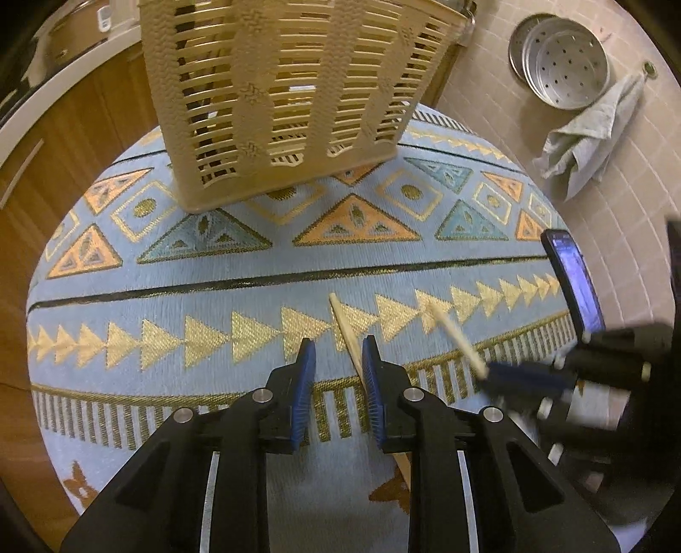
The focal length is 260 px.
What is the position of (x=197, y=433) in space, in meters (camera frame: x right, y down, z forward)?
(-0.044, 0.046, 0.061)

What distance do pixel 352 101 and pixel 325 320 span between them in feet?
0.429

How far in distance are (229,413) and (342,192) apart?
158mm

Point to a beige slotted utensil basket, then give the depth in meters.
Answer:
(290, 93), 0.108 meters

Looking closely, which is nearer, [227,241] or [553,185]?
[227,241]

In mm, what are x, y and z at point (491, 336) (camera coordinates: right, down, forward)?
(105, 38, 158)

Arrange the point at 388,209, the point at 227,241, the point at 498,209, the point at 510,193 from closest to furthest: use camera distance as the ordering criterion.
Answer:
the point at 227,241, the point at 388,209, the point at 498,209, the point at 510,193

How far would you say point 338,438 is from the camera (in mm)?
114

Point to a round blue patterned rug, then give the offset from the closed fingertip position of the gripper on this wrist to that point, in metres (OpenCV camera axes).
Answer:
(127,306), offset (-0.125, -0.020, -0.015)

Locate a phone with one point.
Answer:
(574, 280)

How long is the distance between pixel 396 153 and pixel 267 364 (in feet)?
0.656

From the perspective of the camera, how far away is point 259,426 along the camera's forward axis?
67 millimetres

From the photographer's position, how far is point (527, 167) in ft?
1.686

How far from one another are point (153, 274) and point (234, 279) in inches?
2.09

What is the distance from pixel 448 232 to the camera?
18.8cm

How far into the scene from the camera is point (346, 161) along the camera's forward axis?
18.2cm

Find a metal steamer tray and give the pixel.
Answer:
(562, 67)

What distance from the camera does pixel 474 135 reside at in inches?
11.32

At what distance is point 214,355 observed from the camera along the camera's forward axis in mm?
119

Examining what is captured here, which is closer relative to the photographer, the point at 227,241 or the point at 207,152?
the point at 207,152

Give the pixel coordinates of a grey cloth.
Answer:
(588, 136)

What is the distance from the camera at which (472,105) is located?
666mm
